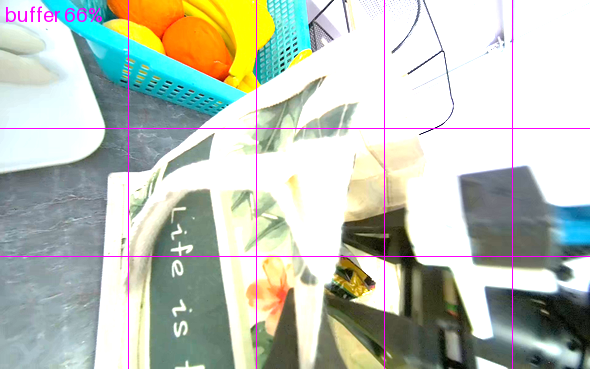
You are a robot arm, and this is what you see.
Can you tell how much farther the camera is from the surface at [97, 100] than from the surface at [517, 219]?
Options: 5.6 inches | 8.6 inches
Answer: 5.6 inches
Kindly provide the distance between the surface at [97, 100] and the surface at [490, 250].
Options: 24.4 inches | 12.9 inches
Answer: 12.9 inches
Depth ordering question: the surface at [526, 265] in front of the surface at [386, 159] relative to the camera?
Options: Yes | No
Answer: Yes
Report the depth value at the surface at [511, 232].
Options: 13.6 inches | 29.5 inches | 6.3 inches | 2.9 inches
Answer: 2.9 inches
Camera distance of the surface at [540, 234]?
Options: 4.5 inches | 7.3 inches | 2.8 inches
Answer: 2.8 inches
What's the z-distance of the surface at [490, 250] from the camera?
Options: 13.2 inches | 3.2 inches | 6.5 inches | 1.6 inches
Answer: 3.2 inches
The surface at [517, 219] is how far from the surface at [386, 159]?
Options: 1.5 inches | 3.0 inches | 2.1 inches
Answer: 3.0 inches
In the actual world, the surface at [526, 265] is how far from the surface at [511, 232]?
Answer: 0.8 inches
